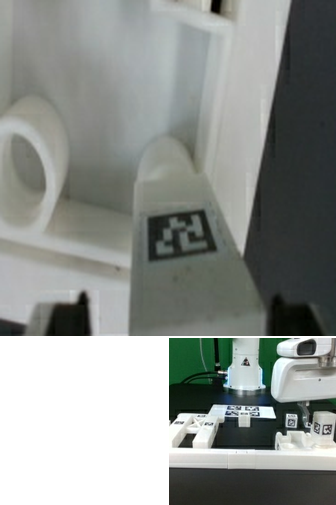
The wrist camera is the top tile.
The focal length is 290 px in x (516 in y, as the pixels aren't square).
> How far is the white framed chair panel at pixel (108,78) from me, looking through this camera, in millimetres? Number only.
150
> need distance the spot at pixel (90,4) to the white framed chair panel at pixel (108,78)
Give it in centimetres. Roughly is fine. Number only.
2
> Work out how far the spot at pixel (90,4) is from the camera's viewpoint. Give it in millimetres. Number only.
143
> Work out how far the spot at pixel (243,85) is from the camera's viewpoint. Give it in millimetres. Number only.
127
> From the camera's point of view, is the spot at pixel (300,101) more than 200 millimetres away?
no
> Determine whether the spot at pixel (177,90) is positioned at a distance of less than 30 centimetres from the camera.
yes
